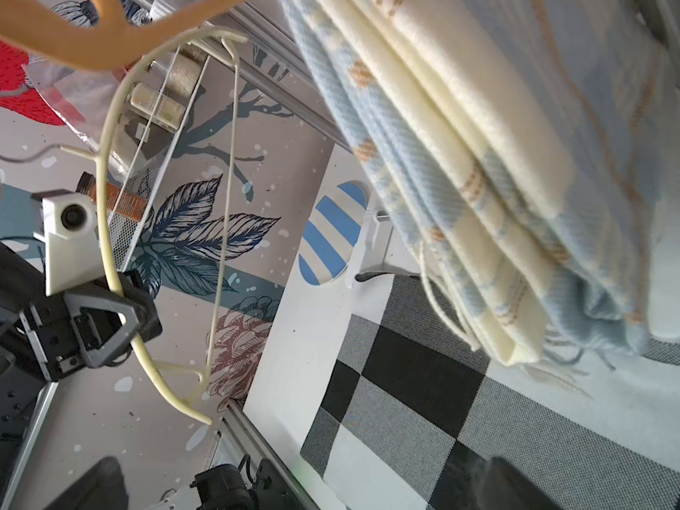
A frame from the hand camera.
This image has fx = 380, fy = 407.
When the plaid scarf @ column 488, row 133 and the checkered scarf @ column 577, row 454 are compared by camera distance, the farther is the checkered scarf.
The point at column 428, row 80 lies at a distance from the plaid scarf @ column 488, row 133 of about 2.9 centimetres.
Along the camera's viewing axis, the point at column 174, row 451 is 78.7 centimetres out.
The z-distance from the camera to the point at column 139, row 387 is 73.3 centimetres.
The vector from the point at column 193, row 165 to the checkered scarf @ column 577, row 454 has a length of 73.4 centimetres.
